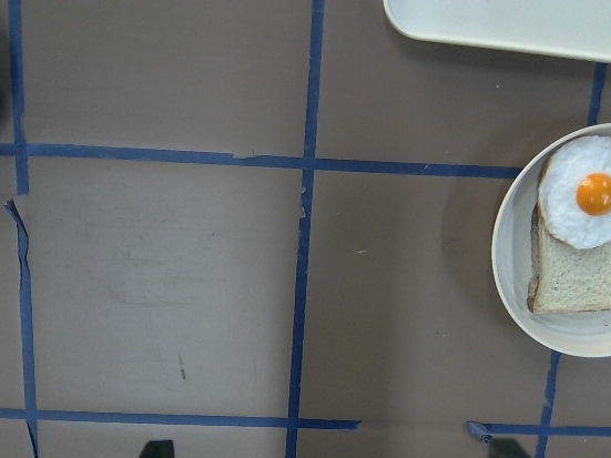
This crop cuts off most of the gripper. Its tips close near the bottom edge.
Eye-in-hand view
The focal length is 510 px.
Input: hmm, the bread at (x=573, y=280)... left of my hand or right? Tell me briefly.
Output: Measured against the claw, the bread at (x=573, y=280) lies right.
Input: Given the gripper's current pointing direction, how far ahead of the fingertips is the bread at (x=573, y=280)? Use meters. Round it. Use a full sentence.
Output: The remaining forward travel before the fingers are even with the bread at (x=573, y=280) is 0.29 m.
